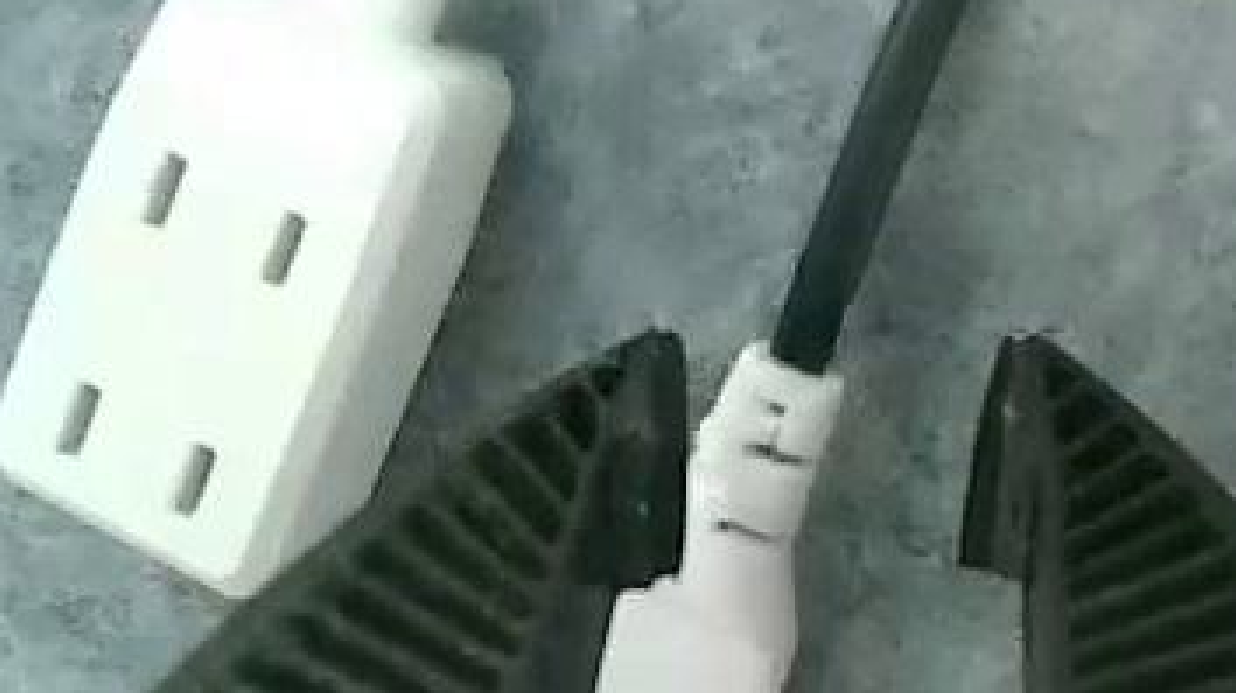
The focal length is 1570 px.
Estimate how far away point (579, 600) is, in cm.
10.4
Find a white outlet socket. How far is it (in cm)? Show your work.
Pixel: (243, 278)
Endpoints: (82, 170), (443, 314)
Apparent size = √((443 - 82)² + (314 - 170)²) = 389 px
Physical size ≈ 3.3 cm
Depth = focal length × physical size / apparent size = 1570 × 3.3 / 389 = 13.3 cm
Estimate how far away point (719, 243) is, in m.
0.144
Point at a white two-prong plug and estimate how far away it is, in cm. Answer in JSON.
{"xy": [709, 645], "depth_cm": 13.4}
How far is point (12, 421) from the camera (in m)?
0.138
